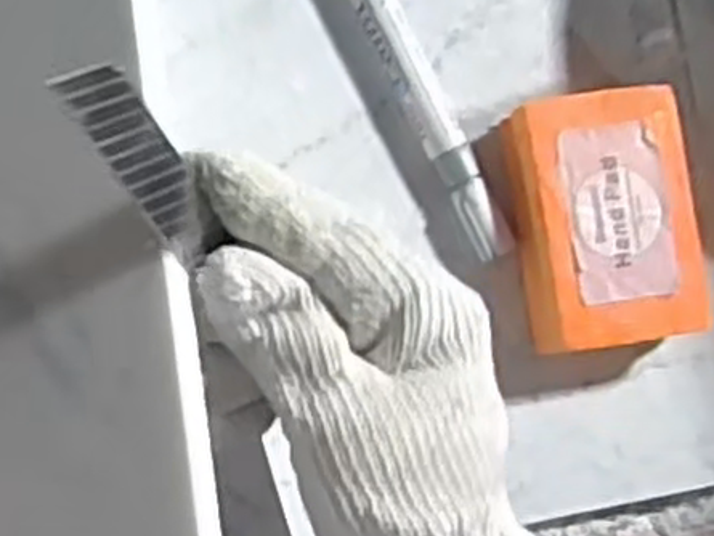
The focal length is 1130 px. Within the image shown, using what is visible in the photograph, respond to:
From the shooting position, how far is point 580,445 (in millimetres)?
451

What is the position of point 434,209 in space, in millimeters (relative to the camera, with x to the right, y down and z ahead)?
(29, -22, 442)

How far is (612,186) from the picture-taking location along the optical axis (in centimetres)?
43.1

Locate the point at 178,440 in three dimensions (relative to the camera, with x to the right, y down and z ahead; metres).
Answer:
(-0.044, 0.043, 0.278)

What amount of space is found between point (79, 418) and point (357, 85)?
0.204 metres

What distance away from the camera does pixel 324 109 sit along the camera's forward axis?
0.443m

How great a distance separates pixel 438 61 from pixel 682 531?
212mm

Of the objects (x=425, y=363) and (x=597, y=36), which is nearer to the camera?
(x=425, y=363)

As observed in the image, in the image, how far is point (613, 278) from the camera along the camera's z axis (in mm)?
427

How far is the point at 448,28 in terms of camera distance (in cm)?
45.8

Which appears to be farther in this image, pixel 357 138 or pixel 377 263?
pixel 357 138

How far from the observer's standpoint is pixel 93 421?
0.287 m

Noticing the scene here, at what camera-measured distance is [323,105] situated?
0.443 metres

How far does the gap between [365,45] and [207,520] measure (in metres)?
0.222

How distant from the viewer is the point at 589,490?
447mm

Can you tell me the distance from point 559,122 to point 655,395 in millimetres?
114

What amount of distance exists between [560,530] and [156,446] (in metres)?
0.226

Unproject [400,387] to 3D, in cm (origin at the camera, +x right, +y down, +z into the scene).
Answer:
(1.1, 3.1, 29.4)

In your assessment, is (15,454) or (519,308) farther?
(519,308)

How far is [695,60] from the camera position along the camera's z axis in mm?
483

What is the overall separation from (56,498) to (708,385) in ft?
0.908
